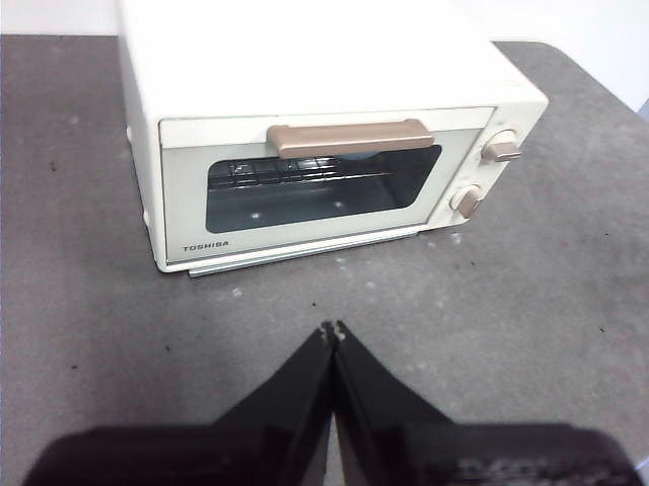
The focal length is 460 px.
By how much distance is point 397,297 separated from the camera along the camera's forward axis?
509mm

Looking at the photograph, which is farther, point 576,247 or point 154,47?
point 576,247

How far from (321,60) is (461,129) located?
0.467ft

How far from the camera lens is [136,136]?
0.398 m

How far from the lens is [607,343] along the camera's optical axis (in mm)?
537

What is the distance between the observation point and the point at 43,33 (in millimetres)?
659

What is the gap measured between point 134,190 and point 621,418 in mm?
573

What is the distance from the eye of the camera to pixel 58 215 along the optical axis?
47.4 cm

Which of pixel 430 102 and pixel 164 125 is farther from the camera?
pixel 430 102

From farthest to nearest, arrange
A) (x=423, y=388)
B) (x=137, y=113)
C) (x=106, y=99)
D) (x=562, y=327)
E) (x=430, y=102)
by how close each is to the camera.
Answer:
(x=106, y=99)
(x=562, y=327)
(x=423, y=388)
(x=430, y=102)
(x=137, y=113)

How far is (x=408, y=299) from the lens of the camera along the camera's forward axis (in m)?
0.511

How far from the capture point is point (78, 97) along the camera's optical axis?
59.4 cm

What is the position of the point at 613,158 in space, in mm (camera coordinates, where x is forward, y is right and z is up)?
(818, 496, 151)

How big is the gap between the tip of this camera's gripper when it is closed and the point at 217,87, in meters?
0.258

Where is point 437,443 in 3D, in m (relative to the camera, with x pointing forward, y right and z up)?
(0.053, 0.012, -0.023)

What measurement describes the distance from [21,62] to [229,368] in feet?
1.691

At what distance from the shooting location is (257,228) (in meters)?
0.432

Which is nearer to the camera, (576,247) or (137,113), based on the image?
(137,113)

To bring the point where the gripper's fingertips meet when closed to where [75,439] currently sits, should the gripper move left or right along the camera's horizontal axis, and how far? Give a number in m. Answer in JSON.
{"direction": "left", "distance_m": 0.032}

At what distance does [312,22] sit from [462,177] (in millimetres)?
215

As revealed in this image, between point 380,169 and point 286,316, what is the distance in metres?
0.192

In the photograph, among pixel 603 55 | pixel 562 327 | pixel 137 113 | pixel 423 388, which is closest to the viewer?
pixel 137 113

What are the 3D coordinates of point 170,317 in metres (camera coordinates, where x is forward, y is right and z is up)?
(0.431, -0.150, -0.069)

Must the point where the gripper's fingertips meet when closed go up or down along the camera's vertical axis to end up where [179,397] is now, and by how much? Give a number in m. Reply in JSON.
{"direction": "down", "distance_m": 0.099}

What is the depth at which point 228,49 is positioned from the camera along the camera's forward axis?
1.183 feet

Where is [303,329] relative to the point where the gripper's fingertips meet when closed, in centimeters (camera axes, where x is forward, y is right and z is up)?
(33.2, -2.9, -5.6)

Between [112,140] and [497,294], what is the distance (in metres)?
0.498
